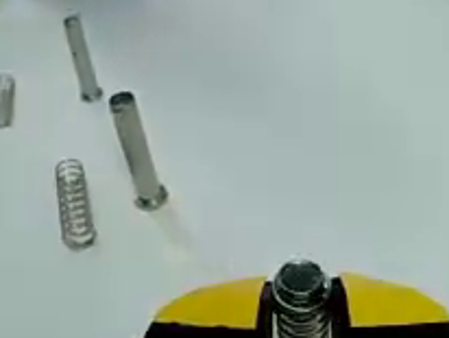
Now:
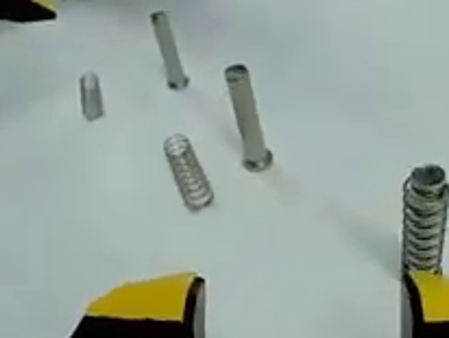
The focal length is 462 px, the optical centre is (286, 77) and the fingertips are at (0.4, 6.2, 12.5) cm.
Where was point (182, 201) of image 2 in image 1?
[62, 237]
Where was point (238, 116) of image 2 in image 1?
[126, 149]
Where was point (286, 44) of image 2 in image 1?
[224, 53]
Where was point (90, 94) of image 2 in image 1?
[2, 99]
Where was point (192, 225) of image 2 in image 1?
[71, 266]
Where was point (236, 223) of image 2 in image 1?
[115, 271]
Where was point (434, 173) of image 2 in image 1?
[309, 276]
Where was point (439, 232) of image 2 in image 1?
[319, 335]
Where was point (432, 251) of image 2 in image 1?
out of view
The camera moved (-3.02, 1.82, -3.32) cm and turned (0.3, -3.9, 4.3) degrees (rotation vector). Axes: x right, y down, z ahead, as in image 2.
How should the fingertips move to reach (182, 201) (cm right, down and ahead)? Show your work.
Match in image 1: (62, 237)
Lens distortion: too large to triangulate
Depth ≈ 23.2 cm
Right of the camera ≈ -5.5 cm
Down from the camera ≈ 6.5 cm
From the fingertips = (right, down, depth) - fingertips = (-5.5, 6.5, 23.2) - (0.4, 6.2, 12.5) = (-5.9, 0.3, 10.7) cm
Would the fingertips close on that exact spot? no
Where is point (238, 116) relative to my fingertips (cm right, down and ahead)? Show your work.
Match in image 1: (126, 149)
Lens distortion: too large to triangulate
Depth ≈ 23.1 cm
Right of the camera = (x - centre x) * depth / focal length = (238 - 286) * 23.1 / 462 = -2.4 cm
Down from the camera = (y - centre y) * depth / focal length = (116 - 77) * 23.1 / 462 = 2.0 cm
From the fingertips = (right, down, depth) - fingertips = (-2.4, 2.0, 23.1) - (0.4, 6.2, 12.5) = (-2.8, -4.2, 10.6) cm
Would the fingertips close on that exact spot? no
